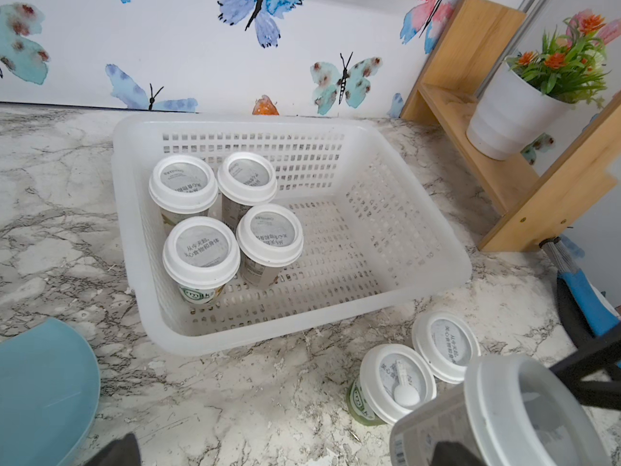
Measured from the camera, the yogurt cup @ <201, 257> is 29 centimetres away.
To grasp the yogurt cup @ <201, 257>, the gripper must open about 7 centimetres.
